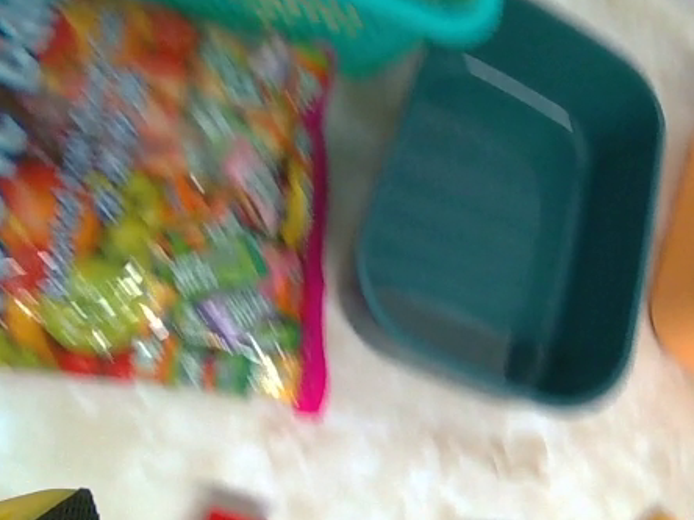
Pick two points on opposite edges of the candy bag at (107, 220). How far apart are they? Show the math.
Physical size ≈ 17.7 cm
Edge pixels: (87, 373), (138, 2)
Size in pixels = √((138 − 87)² + (373 − 2)²) = 374 px
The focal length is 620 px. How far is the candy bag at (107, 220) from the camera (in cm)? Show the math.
Depth = focal length × physical size / size in pixels = 620 × 17.7 / 374 = 29.3 cm
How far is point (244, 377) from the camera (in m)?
0.30
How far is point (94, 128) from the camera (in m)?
0.27
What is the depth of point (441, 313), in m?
0.37
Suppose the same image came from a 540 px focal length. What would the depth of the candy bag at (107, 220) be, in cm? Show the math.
Depth = focal length × physical size / size in pixels = 540 × 17.7 / 374 = 25.6 cm
